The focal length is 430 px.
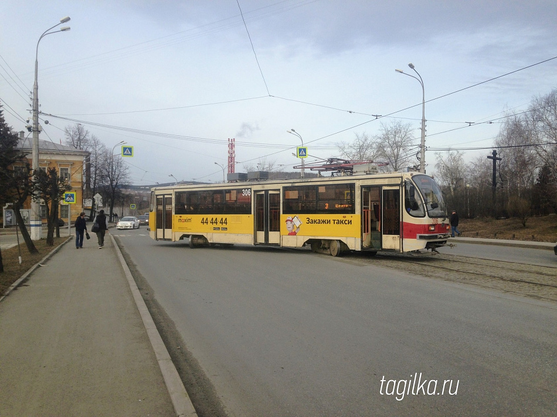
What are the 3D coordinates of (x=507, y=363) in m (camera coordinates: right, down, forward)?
(2.66, 1.80, 5.03)

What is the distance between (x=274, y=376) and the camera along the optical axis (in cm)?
481

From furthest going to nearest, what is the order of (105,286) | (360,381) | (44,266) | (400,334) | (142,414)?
(44,266), (105,286), (400,334), (360,381), (142,414)

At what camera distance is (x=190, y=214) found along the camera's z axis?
2181 centimetres

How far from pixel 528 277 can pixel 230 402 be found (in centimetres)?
988

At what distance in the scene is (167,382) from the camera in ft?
14.5

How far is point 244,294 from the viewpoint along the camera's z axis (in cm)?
946

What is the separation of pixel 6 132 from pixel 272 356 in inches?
1260

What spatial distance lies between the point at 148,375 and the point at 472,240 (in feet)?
76.8

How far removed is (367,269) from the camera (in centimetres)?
1316

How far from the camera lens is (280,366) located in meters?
5.09

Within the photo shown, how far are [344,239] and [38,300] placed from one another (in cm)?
1072

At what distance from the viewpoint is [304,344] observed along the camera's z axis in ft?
19.3

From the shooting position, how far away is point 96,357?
5324mm

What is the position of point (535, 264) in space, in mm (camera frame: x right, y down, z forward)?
(8238, 1798, 13922)

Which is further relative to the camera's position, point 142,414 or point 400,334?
point 400,334

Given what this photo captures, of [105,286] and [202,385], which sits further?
[105,286]

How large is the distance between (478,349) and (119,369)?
14.4 feet

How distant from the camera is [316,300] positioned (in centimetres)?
873

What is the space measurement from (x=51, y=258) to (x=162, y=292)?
29.9 feet

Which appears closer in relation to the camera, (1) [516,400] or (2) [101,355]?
(1) [516,400]

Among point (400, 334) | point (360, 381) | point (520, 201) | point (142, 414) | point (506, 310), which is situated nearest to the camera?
point (142, 414)

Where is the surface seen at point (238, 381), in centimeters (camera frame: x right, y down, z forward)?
(-43, 189, 472)
